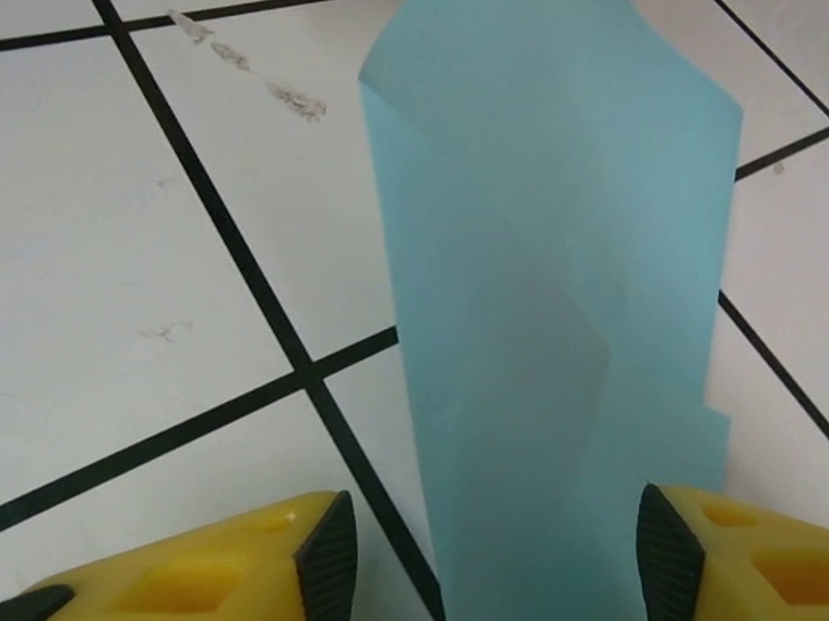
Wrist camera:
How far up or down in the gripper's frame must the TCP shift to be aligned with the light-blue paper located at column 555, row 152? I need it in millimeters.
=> The gripper should go 30 millimeters up.
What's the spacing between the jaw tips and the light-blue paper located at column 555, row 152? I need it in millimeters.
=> My estimate: 105 millimeters.
